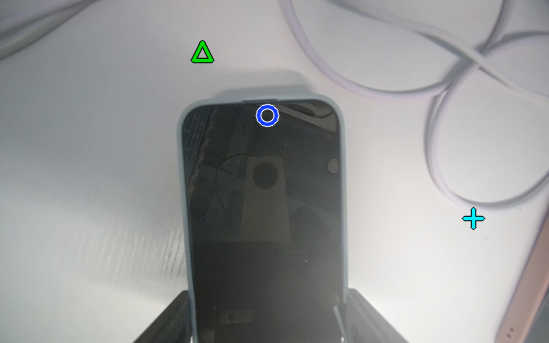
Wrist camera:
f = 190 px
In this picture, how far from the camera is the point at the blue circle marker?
0.080 m
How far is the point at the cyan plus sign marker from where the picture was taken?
0.116 m
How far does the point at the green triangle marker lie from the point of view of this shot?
0.098 m
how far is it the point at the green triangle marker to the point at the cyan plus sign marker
0.179 m
